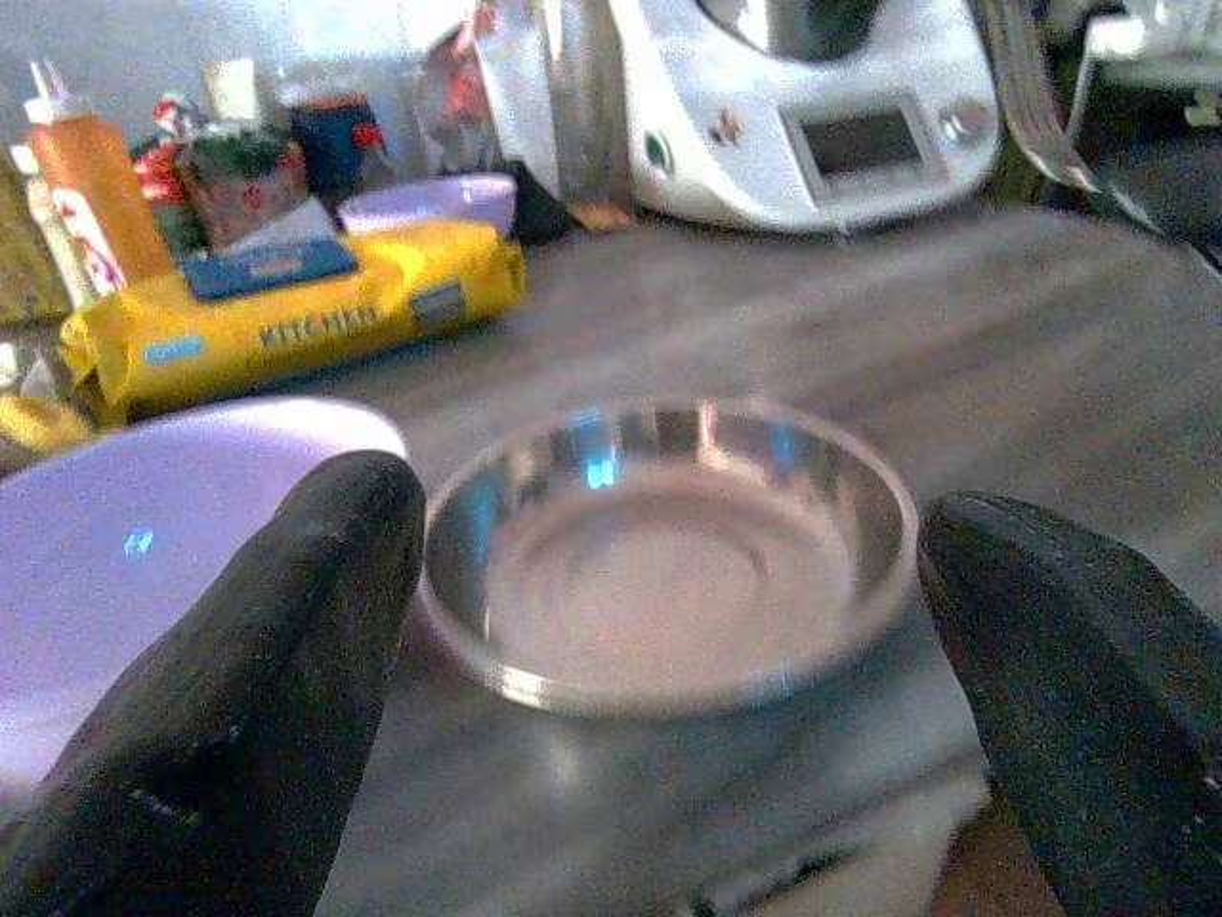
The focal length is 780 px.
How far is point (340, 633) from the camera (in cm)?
7.4
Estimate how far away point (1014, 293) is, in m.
0.448
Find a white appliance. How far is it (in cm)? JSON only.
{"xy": [753, 134], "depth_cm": 55.8}
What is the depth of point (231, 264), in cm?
43.6
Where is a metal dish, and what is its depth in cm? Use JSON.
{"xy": [659, 554], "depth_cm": 26.3}
